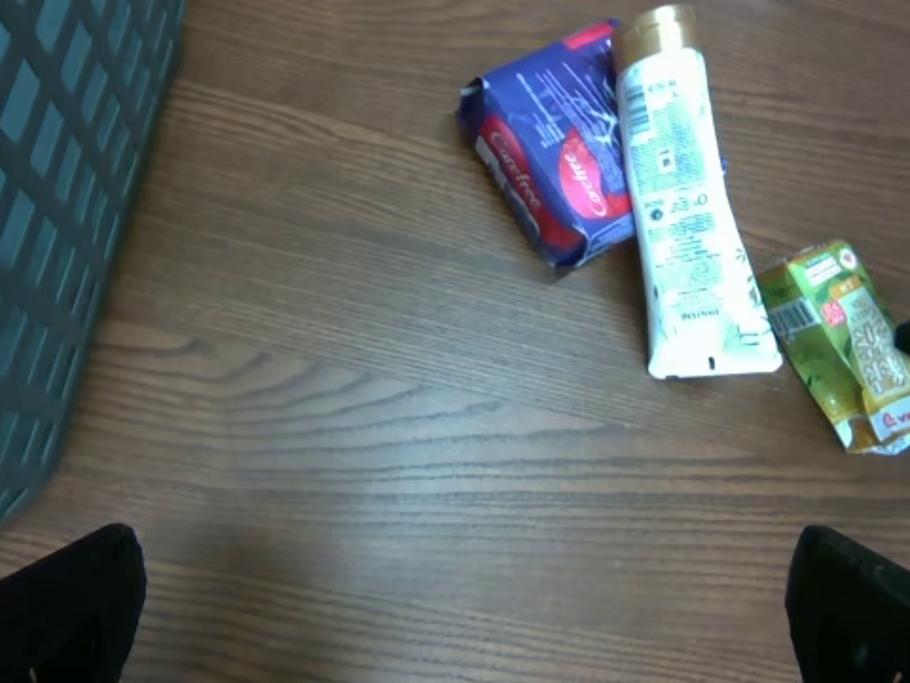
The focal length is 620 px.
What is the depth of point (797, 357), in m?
0.403
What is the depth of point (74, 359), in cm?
30.9
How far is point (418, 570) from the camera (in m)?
0.345
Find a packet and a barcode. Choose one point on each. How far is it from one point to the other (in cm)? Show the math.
Packet: at (876, 397), depth ≈ 36.5 cm
Barcode: at (791, 315), depth ≈ 38.9 cm
Gap across the image ≈ 6.3 cm
Depth gap = 38.9 - 36.5 = 2.4 cm
Total distance = √(gap across the image² + depth gap²) = √(6.3² + 2.4²) = 6.7 cm
